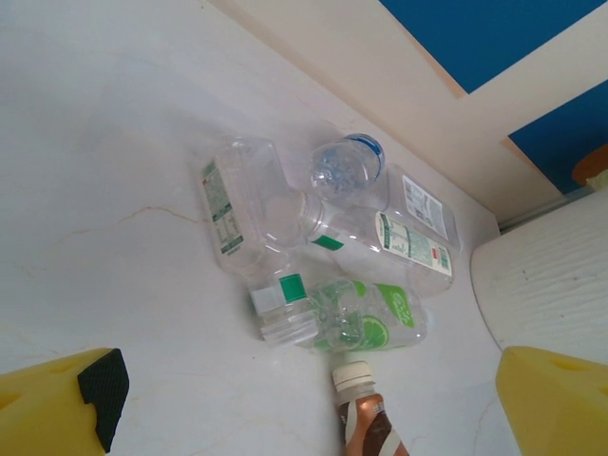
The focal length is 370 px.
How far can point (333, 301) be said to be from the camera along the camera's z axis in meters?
0.289

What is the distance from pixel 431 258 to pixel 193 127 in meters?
0.269

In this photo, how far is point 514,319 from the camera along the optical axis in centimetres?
53.7

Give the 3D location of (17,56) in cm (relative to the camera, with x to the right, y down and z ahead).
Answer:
(-19.6, -11.7, 25.3)

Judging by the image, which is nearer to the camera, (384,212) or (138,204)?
(138,204)

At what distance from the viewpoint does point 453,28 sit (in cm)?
46.5

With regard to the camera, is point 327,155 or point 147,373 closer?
point 147,373

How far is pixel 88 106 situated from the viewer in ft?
0.892

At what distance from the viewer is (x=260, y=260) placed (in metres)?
0.267

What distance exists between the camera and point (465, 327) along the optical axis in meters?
0.515

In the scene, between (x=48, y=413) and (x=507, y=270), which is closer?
(x=48, y=413)

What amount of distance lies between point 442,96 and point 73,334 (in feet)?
1.783

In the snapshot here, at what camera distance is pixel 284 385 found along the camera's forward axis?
0.285 meters

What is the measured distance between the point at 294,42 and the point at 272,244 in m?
0.331

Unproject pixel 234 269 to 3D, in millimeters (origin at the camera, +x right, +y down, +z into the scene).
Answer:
(-53, 32, 283)

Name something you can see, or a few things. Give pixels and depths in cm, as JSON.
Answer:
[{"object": "square green-labelled bottle", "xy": [237, 204], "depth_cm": 26.6}]

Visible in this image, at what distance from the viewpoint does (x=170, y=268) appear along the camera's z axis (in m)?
0.263

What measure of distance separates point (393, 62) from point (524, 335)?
429mm
